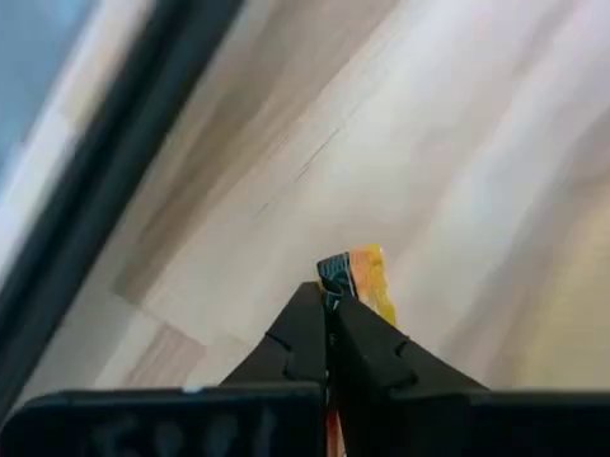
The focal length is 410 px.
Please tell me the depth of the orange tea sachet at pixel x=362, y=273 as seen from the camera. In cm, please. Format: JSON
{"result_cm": 11.5}

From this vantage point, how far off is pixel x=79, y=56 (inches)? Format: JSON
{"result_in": 5.1}

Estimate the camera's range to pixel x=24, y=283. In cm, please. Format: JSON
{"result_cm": 13.2}

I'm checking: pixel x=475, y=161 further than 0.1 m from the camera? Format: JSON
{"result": true}

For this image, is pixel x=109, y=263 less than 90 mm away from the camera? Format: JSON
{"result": false}

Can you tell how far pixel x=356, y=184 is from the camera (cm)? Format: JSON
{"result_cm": 14.7}

